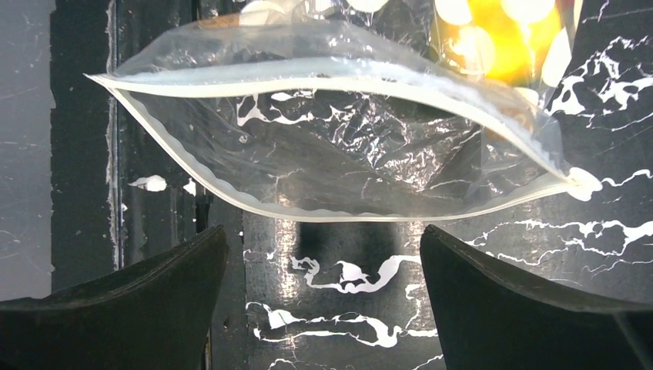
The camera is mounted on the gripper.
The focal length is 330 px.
Of the spot at (x=522, y=94) and the spot at (x=415, y=322), the more remote from the camera is the spot at (x=415, y=322).
In camera coordinates, the spot at (x=195, y=84) has a depth of 14 cm.
The range from the camera to the spot at (x=364, y=18) is 15 cm.
By my estimate, the spot at (x=590, y=289) is 23 cm from the camera.
Going straight from the spot at (x=542, y=58) to the spot at (x=364, y=18) covers 9 cm.
In camera coordinates, the spot at (x=542, y=58) has a depth of 16 cm.
From where the picture was taken, the spot at (x=388, y=258) is about 24 cm away.
